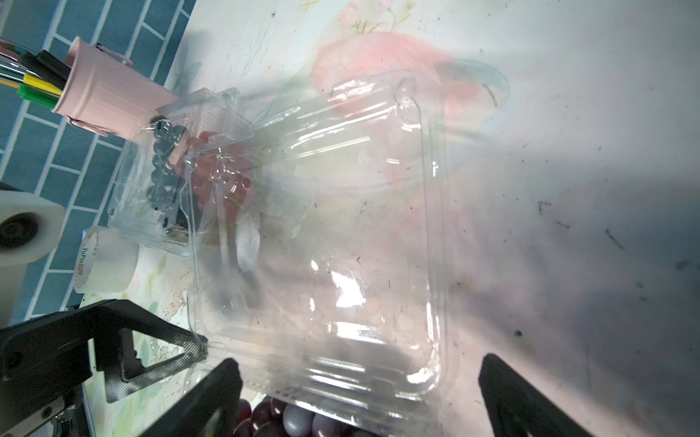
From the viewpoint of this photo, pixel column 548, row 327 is 12.3 cm away.
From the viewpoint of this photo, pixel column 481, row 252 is 14.4 cm away.
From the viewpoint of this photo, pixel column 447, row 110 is 17.1 cm away.
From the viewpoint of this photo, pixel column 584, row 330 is 11.6 cm away.
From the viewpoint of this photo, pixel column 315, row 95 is 24.0 cm away.
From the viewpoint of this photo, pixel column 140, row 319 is 16.6 cm away.
